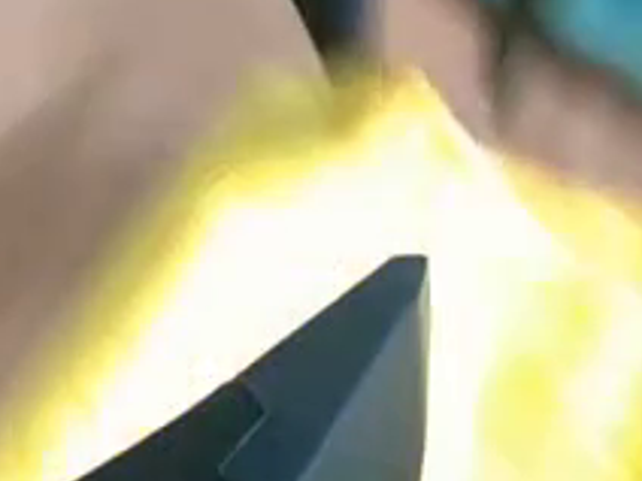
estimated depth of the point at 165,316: 8 in
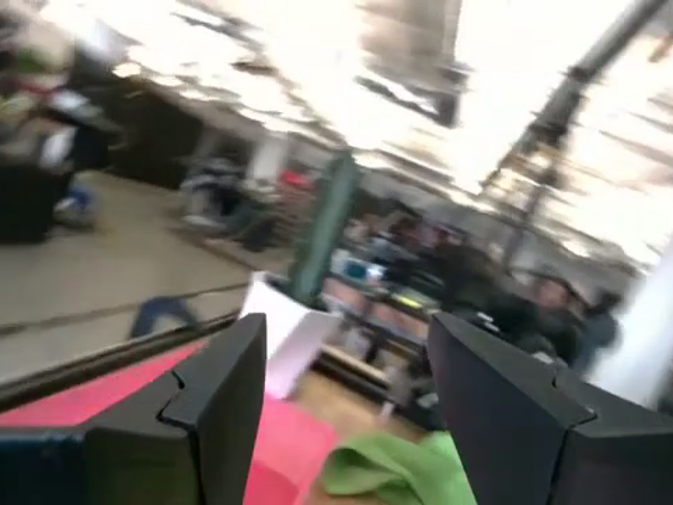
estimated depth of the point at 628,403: 3 in
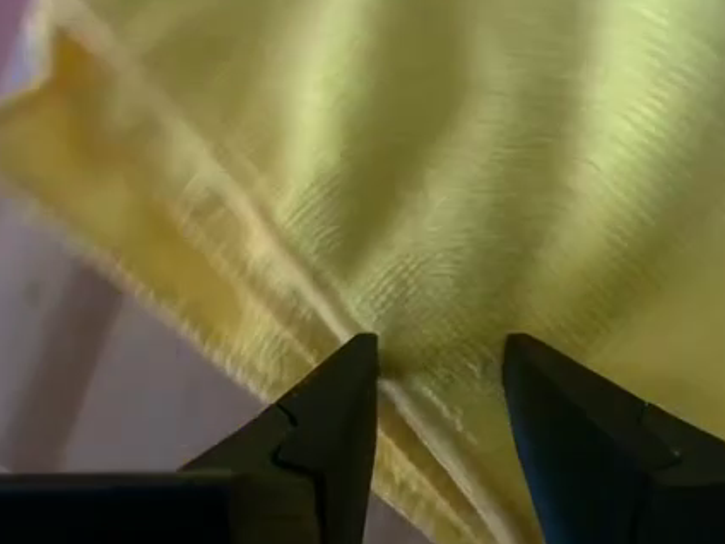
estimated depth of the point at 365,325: 5 in
